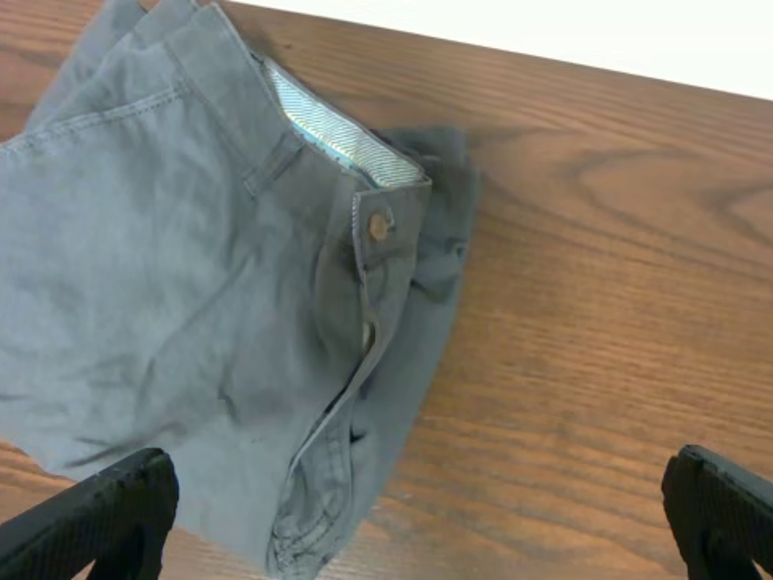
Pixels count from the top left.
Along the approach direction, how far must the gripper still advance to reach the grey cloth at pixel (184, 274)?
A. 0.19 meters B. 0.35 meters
A
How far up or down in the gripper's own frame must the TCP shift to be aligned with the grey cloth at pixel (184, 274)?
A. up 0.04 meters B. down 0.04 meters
B
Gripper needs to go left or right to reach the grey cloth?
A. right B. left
B
